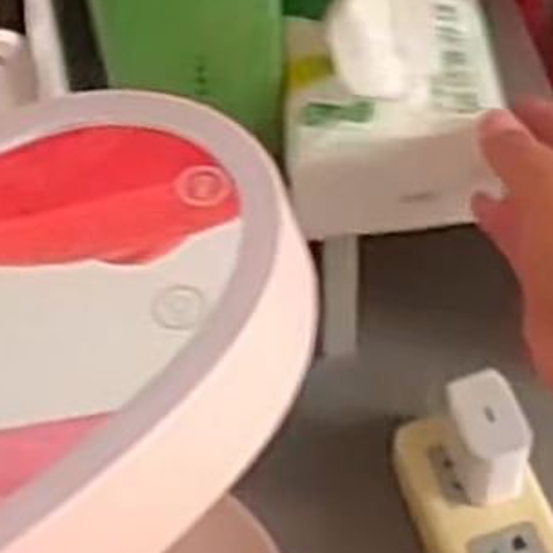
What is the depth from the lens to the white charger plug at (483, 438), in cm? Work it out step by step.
Edges: (472, 373), (506, 502)
Actual size parallel to the image plane ≈ 5.9 cm
Apparent size = √((506 - 472)² + (502 - 373)²) = 133 px
Focal length ≈ 1320 px
Depth = focal length · actual size / apparent size = 1320 · 5.9 / 133 = 58.6 cm
